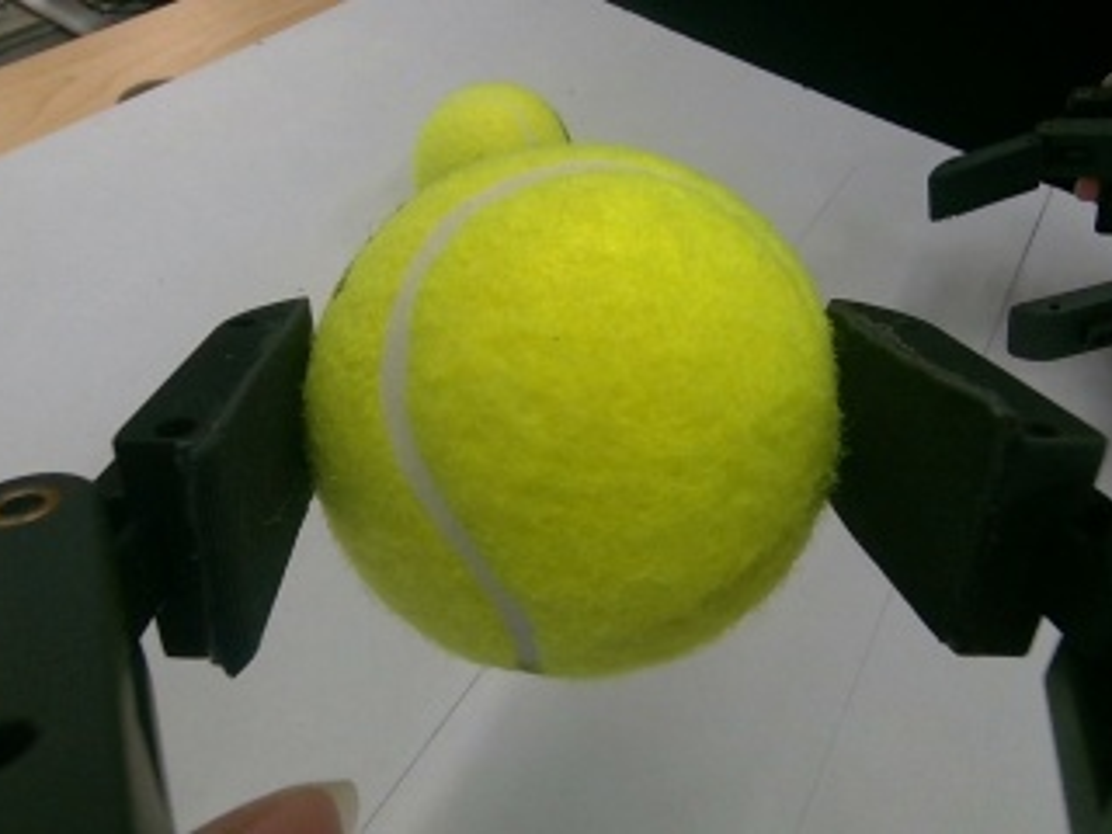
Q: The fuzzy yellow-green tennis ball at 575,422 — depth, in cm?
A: 8.0 centimeters.
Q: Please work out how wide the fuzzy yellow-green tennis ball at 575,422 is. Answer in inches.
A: 2.6 inches.
